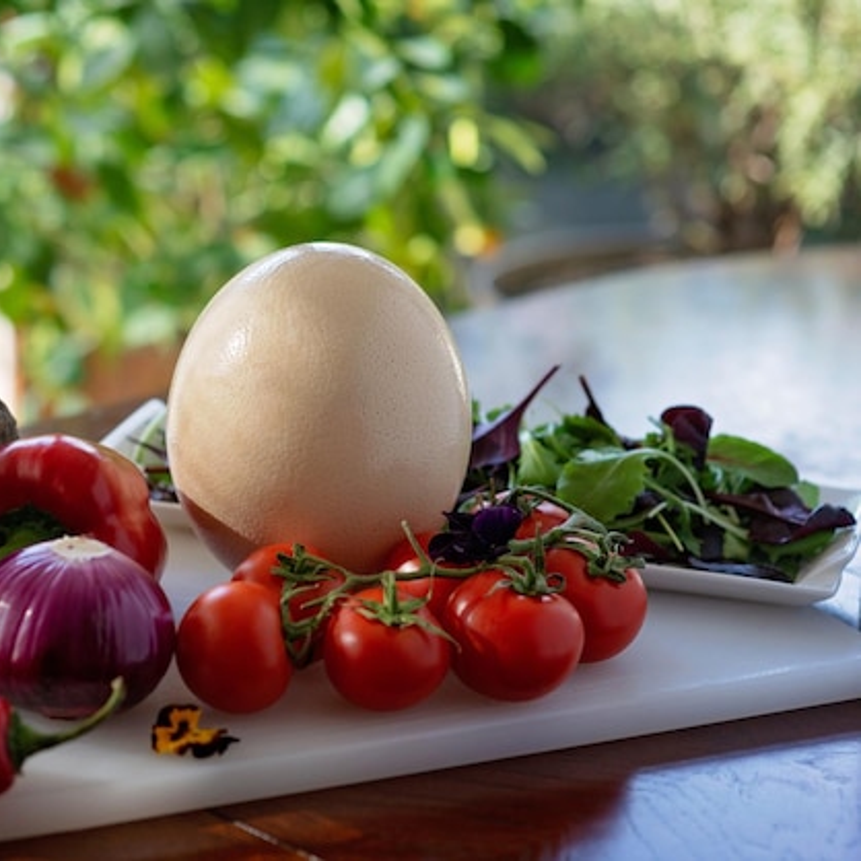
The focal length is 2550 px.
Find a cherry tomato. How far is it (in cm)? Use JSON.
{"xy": [511, 639], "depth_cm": 96.7}
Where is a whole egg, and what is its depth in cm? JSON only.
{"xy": [320, 408], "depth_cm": 104.9}
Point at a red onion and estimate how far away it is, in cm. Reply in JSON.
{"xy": [66, 627], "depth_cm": 94.4}
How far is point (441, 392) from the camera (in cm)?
106.8
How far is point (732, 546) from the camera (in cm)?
113.9
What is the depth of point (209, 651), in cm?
96.4
